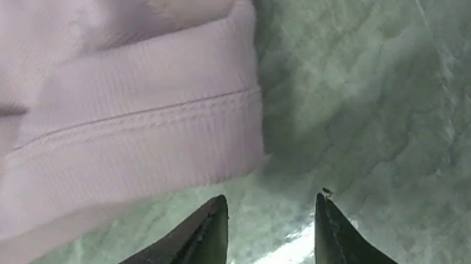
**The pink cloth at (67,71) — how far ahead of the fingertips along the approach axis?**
2.4 centimeters

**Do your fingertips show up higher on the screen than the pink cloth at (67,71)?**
no

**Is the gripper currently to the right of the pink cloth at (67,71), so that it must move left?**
yes

